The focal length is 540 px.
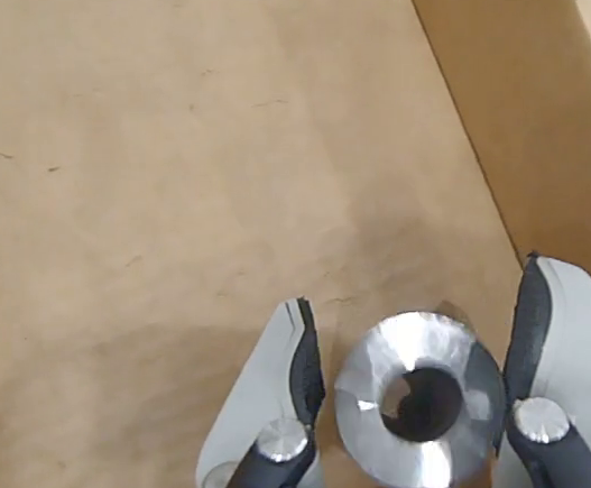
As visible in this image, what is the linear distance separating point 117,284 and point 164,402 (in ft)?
0.119

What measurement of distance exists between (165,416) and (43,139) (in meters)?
0.086

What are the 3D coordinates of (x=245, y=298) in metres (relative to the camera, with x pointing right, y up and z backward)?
(-0.015, -0.016, -0.166)

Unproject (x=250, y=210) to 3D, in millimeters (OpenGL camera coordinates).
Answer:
(-13, 10, -170)

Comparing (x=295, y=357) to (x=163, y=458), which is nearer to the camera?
(x=295, y=357)

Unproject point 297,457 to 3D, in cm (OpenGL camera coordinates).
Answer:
(0.0, -3.4, -8.6)

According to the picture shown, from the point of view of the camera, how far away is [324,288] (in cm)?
16.5

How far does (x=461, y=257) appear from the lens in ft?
0.538

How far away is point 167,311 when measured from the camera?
16.7cm

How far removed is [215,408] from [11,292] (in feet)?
0.212

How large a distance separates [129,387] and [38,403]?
2.4 cm

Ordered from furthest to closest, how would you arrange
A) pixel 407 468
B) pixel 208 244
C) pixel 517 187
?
1. pixel 208 244
2. pixel 517 187
3. pixel 407 468

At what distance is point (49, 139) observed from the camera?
0.577ft

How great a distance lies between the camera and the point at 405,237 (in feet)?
0.545

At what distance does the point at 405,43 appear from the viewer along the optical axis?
174mm

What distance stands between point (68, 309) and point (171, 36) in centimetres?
8.5

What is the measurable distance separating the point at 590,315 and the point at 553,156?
5.0 centimetres

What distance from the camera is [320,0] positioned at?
17.8 cm

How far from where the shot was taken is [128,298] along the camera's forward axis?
16.8 cm

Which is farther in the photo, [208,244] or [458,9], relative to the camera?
[208,244]

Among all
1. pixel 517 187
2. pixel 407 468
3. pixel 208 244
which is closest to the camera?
pixel 407 468

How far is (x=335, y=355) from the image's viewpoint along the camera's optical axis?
16.2 cm

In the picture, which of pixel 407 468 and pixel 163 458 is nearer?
pixel 407 468
